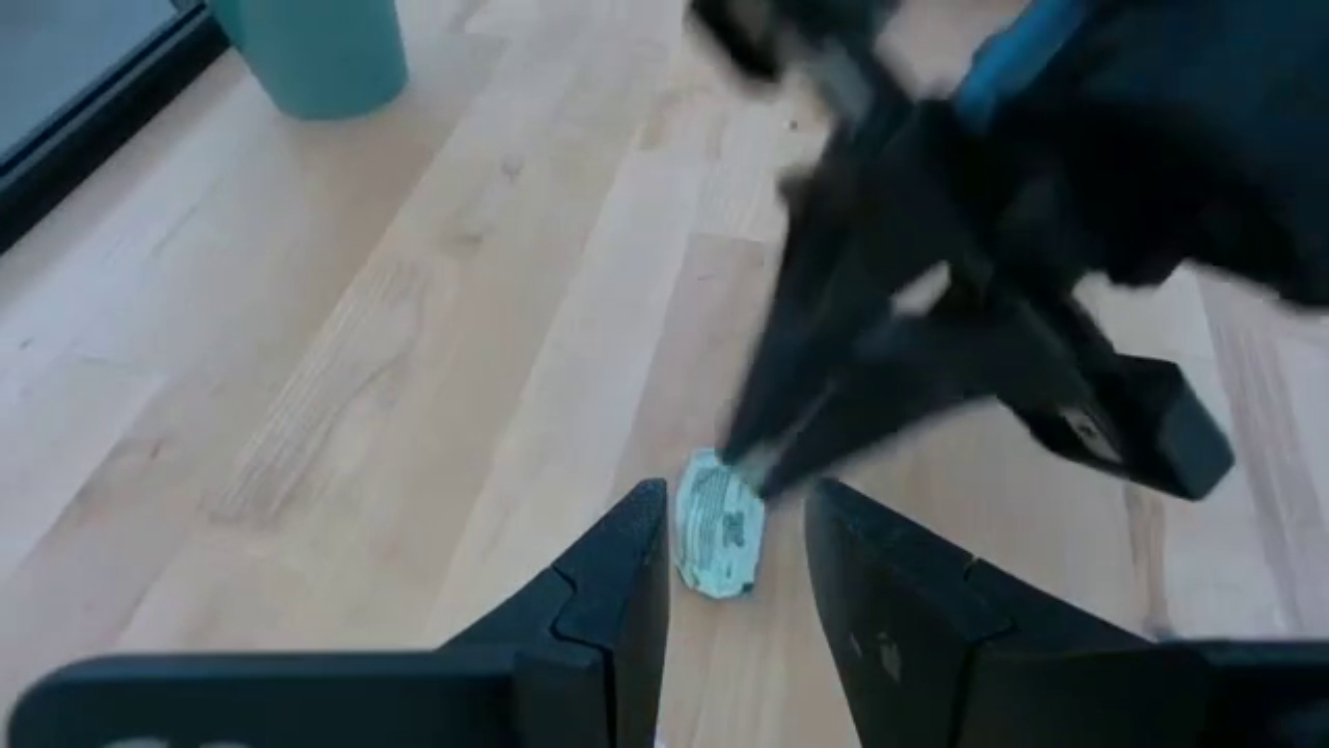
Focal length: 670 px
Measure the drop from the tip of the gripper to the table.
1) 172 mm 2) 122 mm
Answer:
2) 122 mm
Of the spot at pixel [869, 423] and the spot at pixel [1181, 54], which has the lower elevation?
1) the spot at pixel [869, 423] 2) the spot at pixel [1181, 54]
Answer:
1) the spot at pixel [869, 423]
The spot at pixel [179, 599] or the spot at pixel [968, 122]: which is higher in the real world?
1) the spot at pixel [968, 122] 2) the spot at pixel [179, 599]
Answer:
1) the spot at pixel [968, 122]
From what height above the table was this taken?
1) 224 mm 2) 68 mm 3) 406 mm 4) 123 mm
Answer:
1) 224 mm
